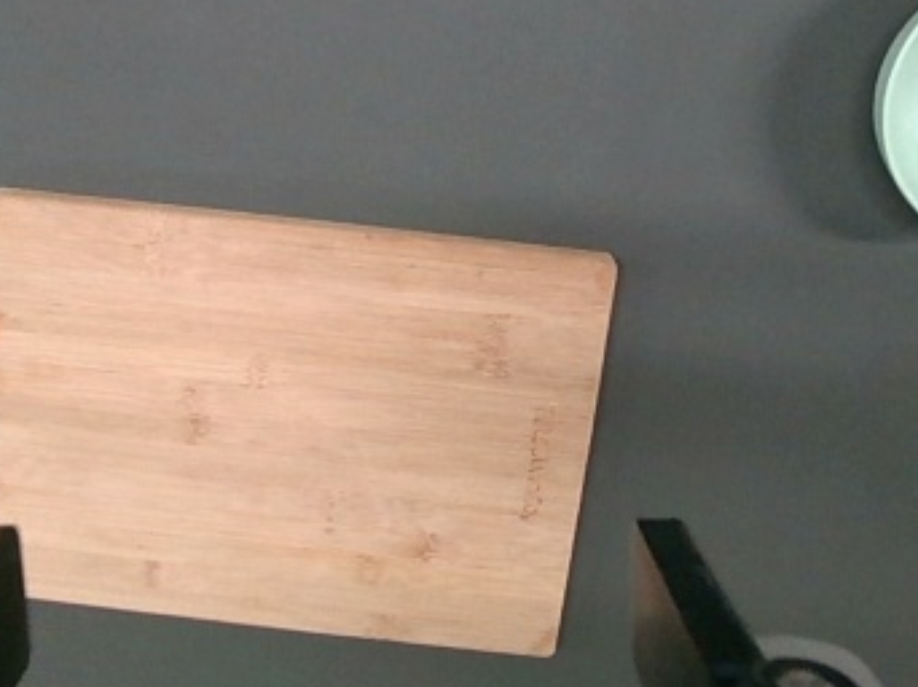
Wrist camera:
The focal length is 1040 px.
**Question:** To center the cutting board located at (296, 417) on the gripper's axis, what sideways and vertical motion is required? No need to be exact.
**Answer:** You'd move 4 cm to the left and 9 cm down.

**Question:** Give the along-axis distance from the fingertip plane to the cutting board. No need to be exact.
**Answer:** Roughly 39 cm ahead of the tips.

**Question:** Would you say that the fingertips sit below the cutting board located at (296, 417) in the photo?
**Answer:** Yes.

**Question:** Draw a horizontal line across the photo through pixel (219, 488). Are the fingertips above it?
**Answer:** No.

